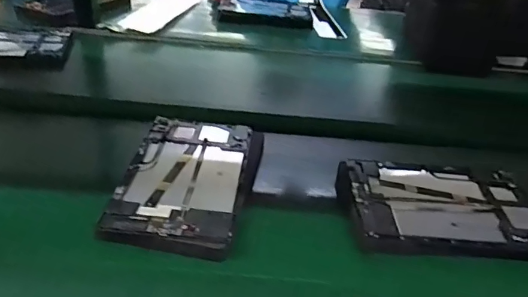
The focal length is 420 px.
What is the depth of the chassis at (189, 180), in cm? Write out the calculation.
Opposite edges: (96, 236), (262, 134)
Actual span ≈ 25.9 cm
Span in pixels = √((262 − 96)² + (236 − 134)²) = 195 px
Distance = focal length × actual span ÷ span in pixels = 420 × 25.9 ÷ 195 = 55.8 cm
